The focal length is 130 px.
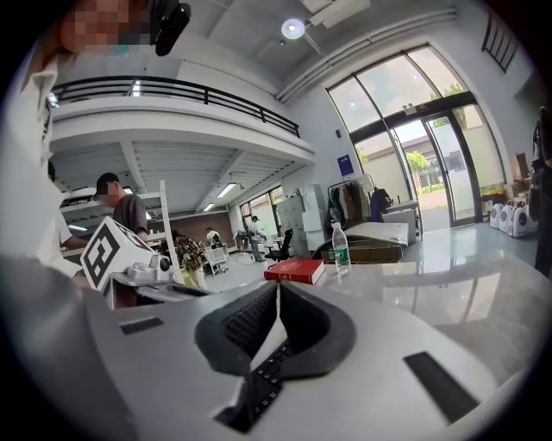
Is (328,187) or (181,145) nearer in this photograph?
(181,145)

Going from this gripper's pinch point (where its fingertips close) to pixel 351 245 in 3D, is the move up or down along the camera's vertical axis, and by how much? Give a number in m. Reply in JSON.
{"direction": "down", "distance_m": 0.384}

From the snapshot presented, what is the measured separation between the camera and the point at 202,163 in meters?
2.557

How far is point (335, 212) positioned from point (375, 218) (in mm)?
864

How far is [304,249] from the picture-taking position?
11.177 feet

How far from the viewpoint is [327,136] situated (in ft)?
9.707

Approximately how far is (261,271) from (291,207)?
6.456 feet

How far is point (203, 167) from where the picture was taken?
9.004 feet

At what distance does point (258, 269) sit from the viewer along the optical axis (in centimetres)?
366.6

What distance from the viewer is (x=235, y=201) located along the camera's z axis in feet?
17.331

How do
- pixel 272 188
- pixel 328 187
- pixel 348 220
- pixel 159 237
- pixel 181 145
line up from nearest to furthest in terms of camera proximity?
1. pixel 159 237
2. pixel 181 145
3. pixel 348 220
4. pixel 328 187
5. pixel 272 188

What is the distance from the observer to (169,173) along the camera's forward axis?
2.437 m

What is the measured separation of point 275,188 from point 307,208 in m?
1.894

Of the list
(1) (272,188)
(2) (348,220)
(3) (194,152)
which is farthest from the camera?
(1) (272,188)

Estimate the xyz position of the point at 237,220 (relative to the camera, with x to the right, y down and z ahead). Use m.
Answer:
(-1.568, 0.088, 5.231)

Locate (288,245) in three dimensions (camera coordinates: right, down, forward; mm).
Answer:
(336, 741, 3386)

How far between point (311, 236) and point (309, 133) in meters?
2.861

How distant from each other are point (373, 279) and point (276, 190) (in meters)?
4.601

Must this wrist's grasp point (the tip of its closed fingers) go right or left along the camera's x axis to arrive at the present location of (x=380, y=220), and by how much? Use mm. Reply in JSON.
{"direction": "right", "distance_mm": 1985}

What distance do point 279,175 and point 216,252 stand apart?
3.279 m

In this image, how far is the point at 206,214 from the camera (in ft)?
16.484

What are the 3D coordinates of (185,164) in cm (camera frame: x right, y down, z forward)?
(-195.8, -115.7, 240.0)

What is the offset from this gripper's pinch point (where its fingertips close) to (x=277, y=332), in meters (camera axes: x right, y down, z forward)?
(0.011, 0.265, 0.185)

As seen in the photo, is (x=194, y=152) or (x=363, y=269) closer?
(x=363, y=269)

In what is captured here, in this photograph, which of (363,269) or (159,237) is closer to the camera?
(363,269)

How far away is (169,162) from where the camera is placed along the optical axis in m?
2.094

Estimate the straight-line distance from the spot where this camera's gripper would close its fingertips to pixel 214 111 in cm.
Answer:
230.1
